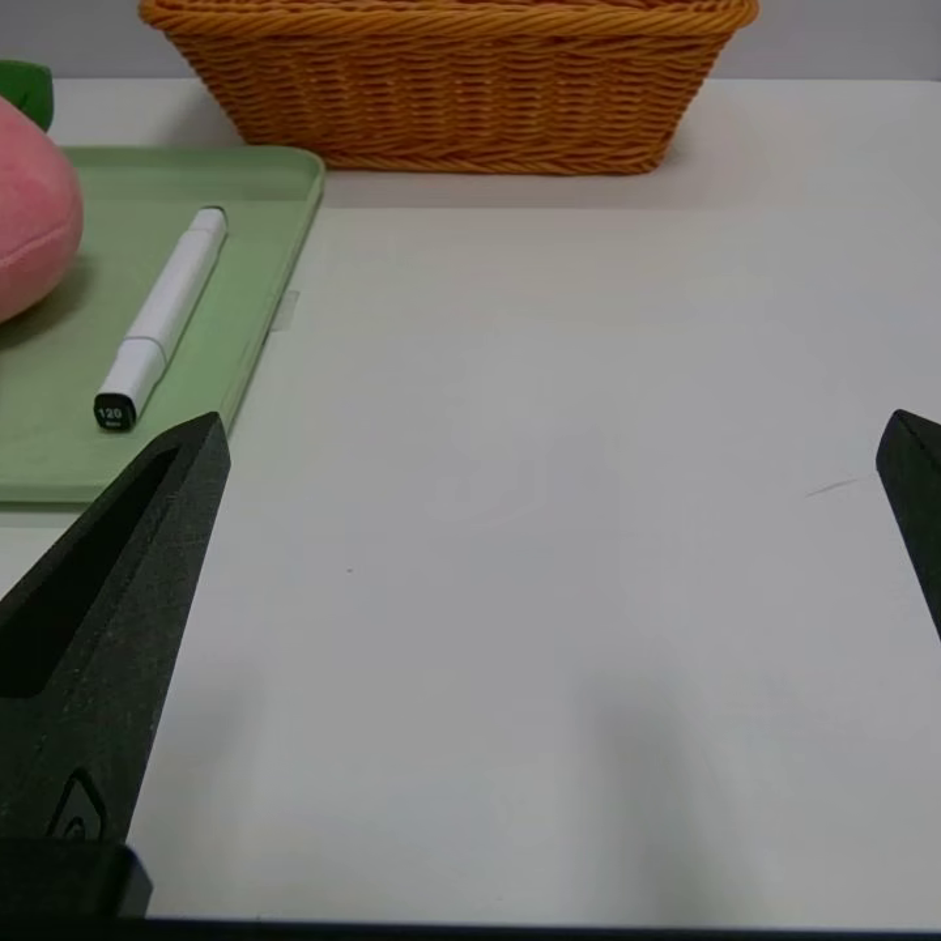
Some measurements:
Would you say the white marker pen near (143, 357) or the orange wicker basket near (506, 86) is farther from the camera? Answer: orange wicker basket
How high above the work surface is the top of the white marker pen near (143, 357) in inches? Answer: 0.7
